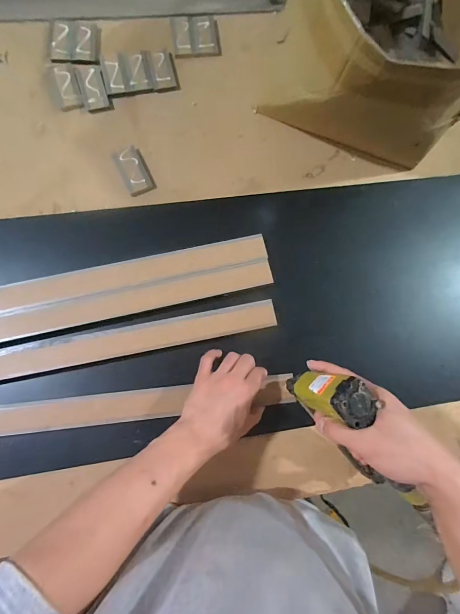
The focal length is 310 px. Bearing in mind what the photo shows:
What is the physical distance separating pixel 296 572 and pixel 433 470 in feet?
0.526

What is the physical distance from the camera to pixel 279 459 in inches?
18.04

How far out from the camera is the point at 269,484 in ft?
1.480

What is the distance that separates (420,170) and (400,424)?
0.458 metres

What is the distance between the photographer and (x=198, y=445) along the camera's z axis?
0.346m

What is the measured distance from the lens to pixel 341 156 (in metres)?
0.541

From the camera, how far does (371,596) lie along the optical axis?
36.8 centimetres

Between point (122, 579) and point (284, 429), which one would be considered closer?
point (122, 579)

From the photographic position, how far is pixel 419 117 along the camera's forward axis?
411 mm

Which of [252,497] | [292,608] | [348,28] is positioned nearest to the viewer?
[292,608]

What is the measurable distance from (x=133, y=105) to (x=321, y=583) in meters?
0.699

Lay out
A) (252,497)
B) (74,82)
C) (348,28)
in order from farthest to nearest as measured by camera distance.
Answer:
(74,82) > (252,497) > (348,28)

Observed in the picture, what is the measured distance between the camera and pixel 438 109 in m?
0.399

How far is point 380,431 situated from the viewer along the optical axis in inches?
11.96

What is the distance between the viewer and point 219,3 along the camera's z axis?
1.922ft

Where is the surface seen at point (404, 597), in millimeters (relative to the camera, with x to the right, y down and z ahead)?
(646, 1078, 1160)

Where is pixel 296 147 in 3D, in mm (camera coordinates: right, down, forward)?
(114, -274, 537)

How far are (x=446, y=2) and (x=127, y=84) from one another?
1.830 feet

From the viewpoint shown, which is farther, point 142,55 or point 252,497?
point 142,55

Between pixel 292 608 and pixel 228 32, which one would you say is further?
pixel 228 32

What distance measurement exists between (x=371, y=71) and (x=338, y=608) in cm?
53.2

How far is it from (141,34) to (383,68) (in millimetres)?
447

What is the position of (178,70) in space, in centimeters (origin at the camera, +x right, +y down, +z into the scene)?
(-9.0, -41.6, 55.1)
